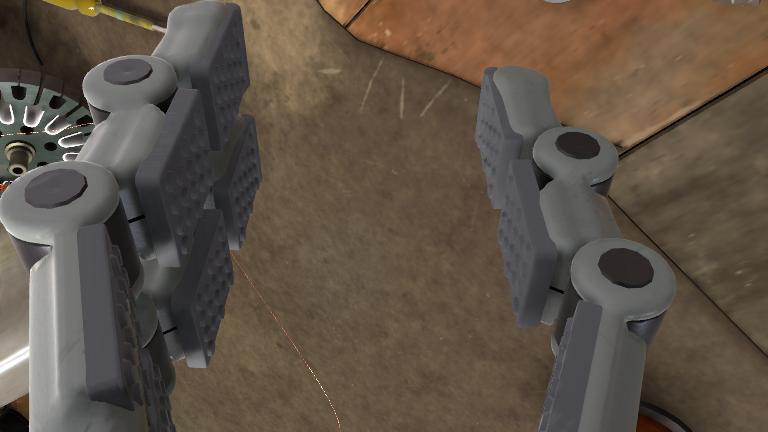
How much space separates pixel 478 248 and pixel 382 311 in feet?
0.302

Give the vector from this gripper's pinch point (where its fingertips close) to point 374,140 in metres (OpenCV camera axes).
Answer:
(-0.001, -0.020, 0.224)

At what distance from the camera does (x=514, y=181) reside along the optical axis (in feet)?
0.385

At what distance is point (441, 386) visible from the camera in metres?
0.434

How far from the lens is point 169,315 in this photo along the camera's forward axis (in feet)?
0.382

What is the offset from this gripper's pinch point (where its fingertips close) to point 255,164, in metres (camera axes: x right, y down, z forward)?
(-0.025, 0.008, 0.011)

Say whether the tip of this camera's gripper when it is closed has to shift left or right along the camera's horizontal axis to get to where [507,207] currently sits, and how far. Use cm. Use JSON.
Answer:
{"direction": "right", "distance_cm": 2.6}

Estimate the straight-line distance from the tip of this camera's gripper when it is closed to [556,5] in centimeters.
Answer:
17.5

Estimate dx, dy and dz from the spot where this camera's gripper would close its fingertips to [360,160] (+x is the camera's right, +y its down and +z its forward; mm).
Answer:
(-9, -11, 235)

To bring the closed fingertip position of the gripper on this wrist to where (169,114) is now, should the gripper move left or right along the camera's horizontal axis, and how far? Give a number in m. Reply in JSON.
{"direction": "left", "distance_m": 0.029}

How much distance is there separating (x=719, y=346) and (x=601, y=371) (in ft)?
0.882

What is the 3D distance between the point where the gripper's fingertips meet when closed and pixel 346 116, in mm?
229

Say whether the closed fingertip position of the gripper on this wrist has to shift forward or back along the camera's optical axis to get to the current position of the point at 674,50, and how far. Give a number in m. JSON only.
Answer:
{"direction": "forward", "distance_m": 0.126}

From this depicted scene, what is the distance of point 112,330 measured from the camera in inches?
2.94

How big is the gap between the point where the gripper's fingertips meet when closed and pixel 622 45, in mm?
177

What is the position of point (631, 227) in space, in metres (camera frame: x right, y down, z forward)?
(0.113, 0.005, 0.314)

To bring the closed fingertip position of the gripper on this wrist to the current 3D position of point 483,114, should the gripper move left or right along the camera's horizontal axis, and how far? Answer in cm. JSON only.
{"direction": "right", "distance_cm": 2.5}

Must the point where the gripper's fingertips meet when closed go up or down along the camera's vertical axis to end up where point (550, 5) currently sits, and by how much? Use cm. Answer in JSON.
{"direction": "up", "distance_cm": 6.8}

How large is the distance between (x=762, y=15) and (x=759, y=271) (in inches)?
4.32

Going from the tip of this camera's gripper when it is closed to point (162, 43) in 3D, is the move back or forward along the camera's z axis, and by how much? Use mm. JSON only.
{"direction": "back", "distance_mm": 21}
